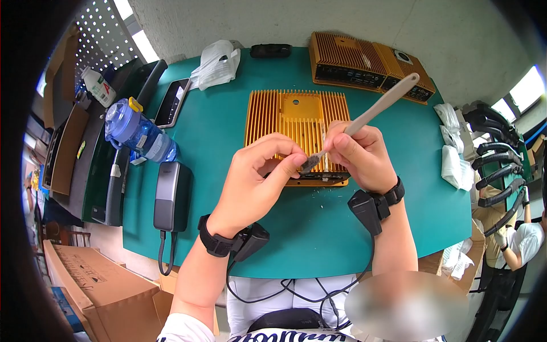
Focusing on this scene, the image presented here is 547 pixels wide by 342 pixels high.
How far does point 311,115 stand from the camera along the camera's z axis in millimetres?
293

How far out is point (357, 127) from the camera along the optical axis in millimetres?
171

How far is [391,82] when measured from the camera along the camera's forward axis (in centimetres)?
35.6

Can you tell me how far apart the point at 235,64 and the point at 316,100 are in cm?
23.8

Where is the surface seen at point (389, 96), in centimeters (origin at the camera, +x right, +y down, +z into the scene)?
(10.1, -8.3, 14.4)

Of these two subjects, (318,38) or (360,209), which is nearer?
(360,209)

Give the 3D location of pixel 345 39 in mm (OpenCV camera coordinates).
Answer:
(154, -391, 363)

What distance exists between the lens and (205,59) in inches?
13.78

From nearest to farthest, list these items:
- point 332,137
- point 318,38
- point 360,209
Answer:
1. point 332,137
2. point 360,209
3. point 318,38

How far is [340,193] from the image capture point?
0.32 metres

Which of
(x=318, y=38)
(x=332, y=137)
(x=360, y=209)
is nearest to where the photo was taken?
(x=332, y=137)

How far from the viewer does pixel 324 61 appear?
1.074 ft

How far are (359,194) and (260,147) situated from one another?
14.2 cm

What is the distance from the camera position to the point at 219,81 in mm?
347

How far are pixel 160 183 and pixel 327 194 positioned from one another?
0.32 metres

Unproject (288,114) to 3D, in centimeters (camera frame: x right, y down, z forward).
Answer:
(-0.3, -10.9, 29.2)

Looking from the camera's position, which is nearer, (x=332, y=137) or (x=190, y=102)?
(x=332, y=137)

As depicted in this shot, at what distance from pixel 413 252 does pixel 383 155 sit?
187mm

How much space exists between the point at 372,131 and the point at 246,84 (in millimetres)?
329

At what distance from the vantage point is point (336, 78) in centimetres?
36.8

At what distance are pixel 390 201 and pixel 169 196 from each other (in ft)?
1.18

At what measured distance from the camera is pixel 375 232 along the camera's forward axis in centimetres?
22.6
